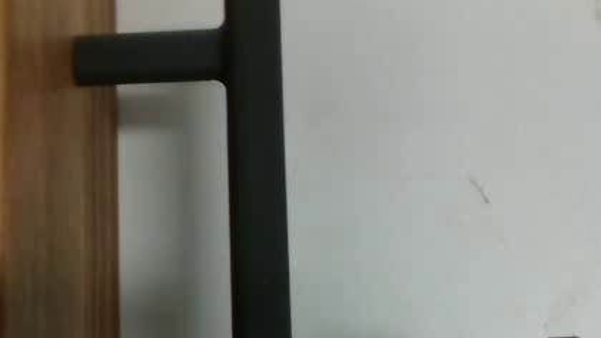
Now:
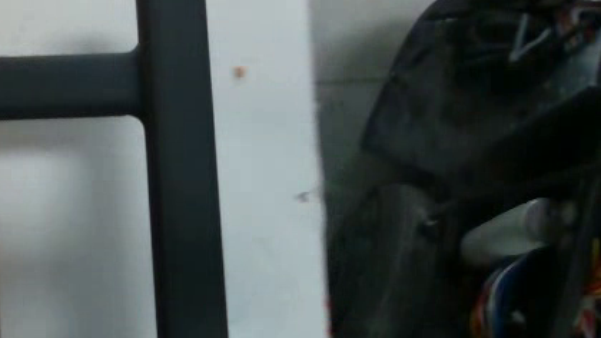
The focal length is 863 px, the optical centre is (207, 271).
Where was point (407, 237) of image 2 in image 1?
out of view
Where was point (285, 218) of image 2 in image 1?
out of view
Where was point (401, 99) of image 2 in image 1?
out of view
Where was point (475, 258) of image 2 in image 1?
out of view
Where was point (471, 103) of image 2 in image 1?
out of view
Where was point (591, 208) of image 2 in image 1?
out of view
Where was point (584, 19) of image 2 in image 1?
out of view
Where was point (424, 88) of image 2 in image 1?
out of view
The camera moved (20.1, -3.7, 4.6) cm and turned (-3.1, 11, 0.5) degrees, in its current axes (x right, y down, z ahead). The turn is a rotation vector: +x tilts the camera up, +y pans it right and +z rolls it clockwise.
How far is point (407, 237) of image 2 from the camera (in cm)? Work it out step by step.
In image 1: out of view, so can't triangulate
Depth ≈ 58.3 cm
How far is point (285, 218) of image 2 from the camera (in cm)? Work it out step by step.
In image 1: out of view, so can't triangulate
Depth ≈ 23.8 cm
